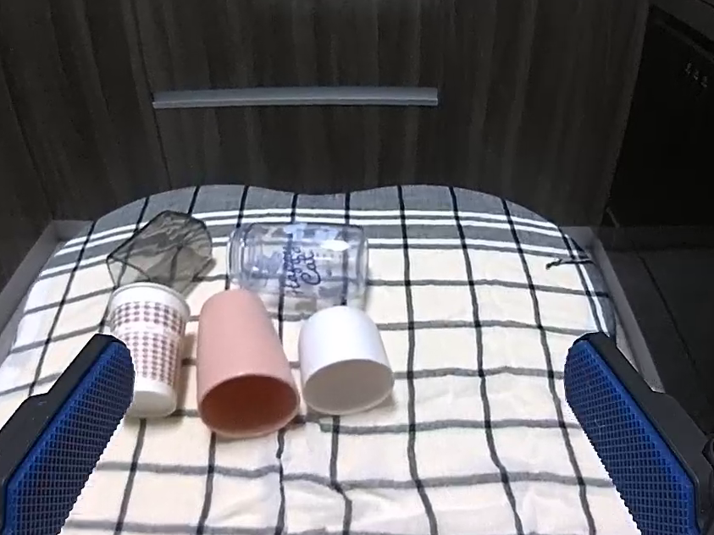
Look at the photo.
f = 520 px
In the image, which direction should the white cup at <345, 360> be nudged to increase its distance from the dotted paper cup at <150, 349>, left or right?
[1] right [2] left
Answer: 1
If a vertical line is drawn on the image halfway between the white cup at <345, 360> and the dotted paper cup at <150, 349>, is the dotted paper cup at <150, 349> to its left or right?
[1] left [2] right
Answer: 1
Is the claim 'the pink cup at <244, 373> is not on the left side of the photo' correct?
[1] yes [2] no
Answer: 2
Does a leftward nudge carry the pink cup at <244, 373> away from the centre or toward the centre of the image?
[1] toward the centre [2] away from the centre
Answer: 2
